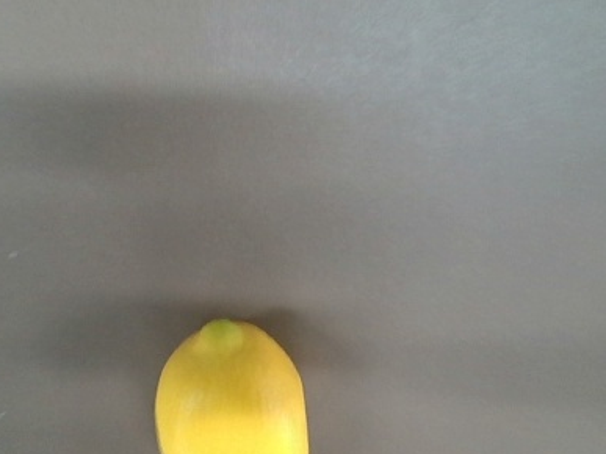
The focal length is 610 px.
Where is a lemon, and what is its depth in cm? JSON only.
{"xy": [230, 425], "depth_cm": 23.3}
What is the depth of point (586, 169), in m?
0.248
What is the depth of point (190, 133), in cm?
25.3
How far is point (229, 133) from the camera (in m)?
0.252
